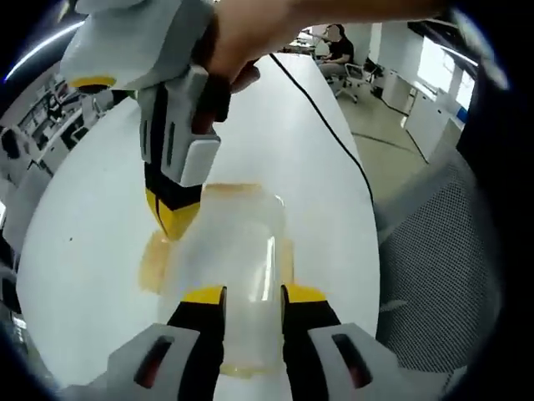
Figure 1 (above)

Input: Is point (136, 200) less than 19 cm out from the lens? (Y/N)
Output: N
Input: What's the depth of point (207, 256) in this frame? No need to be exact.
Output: 21 cm
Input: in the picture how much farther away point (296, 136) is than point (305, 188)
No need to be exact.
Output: 8 cm
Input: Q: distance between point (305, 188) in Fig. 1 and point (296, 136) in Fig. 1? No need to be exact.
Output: 14 cm
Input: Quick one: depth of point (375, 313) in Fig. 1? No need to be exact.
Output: 16 cm
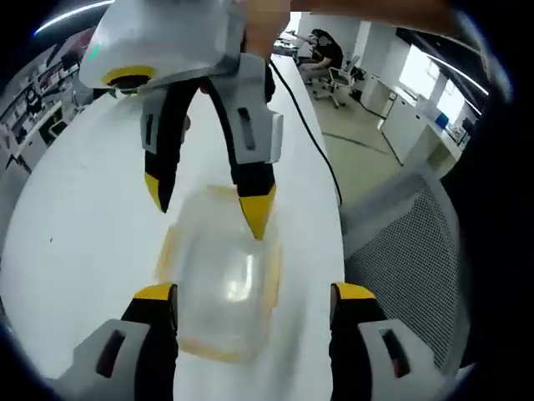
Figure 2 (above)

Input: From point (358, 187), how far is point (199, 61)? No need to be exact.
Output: 182 cm
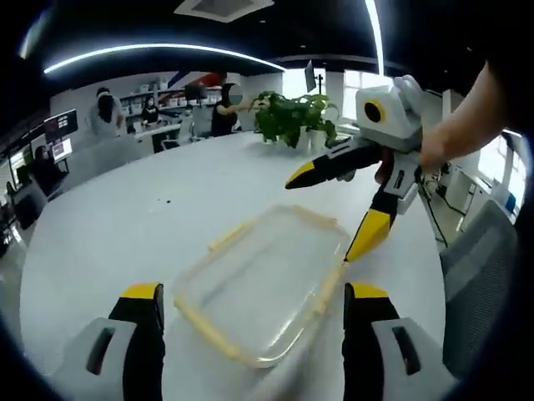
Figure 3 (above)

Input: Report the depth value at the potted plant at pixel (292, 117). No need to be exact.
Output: 62 cm
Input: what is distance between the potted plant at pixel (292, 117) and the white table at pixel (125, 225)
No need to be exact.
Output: 64 cm
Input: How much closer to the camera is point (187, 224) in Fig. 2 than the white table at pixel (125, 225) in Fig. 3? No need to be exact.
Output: 4 cm
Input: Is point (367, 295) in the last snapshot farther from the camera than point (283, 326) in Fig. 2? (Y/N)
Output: N
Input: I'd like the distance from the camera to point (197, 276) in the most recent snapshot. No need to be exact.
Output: 21 cm
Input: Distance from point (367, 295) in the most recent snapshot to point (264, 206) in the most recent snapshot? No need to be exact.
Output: 29 cm
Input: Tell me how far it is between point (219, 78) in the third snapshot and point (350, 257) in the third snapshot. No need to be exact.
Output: 677 cm
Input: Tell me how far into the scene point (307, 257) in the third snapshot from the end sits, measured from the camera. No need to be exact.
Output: 21 cm
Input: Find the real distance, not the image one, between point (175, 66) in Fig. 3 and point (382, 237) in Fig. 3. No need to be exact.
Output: 624 cm
